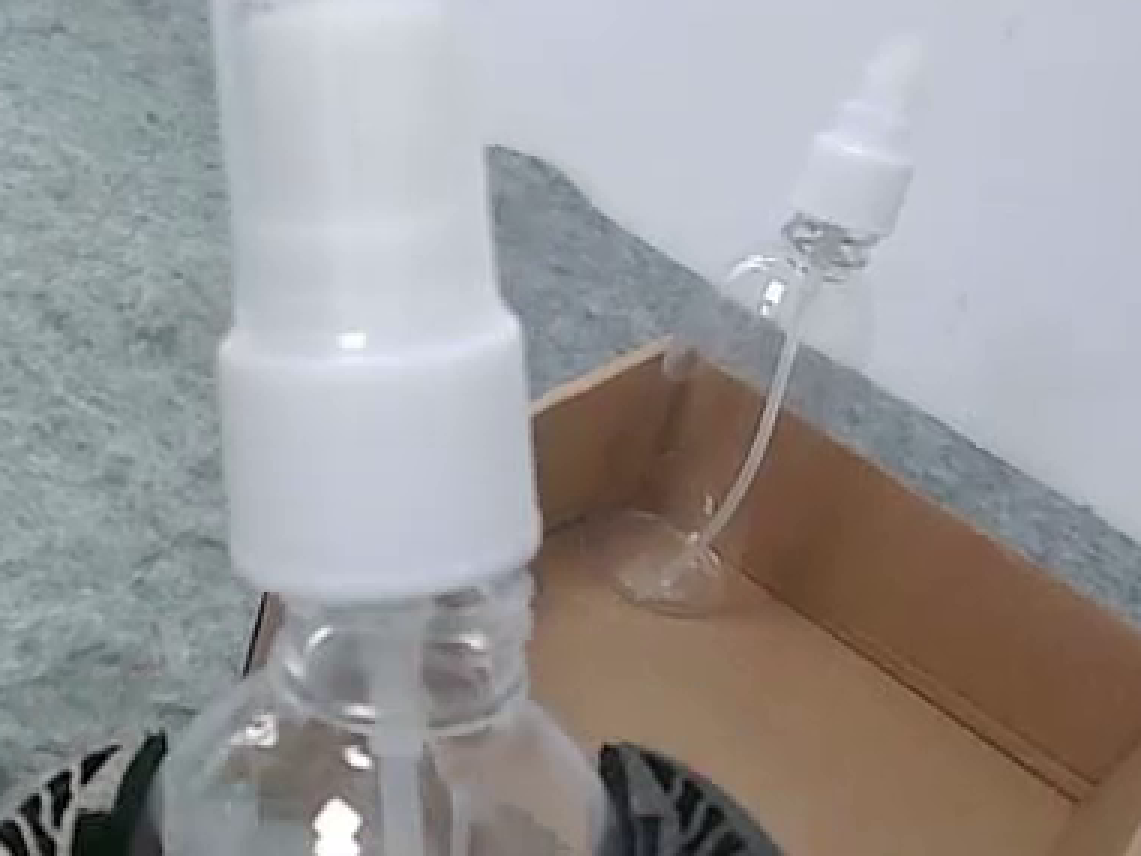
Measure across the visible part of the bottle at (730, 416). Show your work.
Actual size ≈ 13.5 cm
Edge pixels: (628, 593), (909, 110)
Size in the image = √((909 − 628)² + (593 − 110)²) = 559 px
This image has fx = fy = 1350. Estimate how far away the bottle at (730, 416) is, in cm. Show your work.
Distance from the camera = focal length × actual size ÷ size in the image = 1350 × 13.5 ÷ 559 = 32.6 cm
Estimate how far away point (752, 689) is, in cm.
33.5
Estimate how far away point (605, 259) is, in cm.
50.8
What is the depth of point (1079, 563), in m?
0.42
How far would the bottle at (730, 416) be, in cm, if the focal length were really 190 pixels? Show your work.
Distance from the camera = focal length × actual size ÷ size in the image = 190 × 13.5 ÷ 559 = 4.6 cm
